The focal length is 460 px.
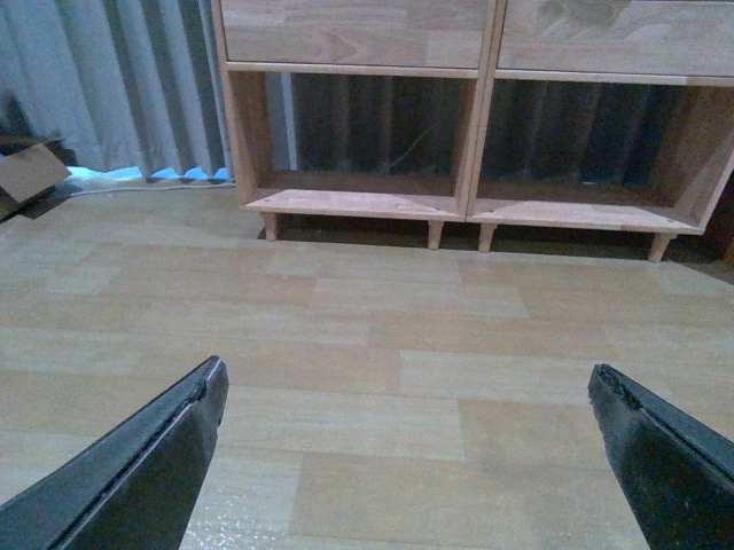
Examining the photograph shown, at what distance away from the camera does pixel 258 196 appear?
1337 mm

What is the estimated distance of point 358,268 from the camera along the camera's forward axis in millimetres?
1140

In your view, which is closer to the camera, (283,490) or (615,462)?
(615,462)

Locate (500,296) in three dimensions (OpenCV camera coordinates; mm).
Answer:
(307, 34, 1047)

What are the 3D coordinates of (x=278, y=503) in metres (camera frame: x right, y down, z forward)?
(-0.120, 0.303, 0.620)

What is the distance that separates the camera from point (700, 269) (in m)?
1.17

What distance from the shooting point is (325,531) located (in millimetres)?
594

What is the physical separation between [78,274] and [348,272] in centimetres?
64.9

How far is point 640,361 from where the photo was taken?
86.9cm

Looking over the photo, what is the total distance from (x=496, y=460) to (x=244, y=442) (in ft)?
1.26

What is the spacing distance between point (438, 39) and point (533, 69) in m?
0.23

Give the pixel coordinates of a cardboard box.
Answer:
(28, 172)

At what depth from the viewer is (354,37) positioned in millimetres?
1011

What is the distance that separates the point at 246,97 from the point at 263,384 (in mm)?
785

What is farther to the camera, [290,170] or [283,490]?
[290,170]

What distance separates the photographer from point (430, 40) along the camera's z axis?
1003 mm

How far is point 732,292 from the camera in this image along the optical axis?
1.08 meters

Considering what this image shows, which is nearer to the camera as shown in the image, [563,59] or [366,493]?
[366,493]
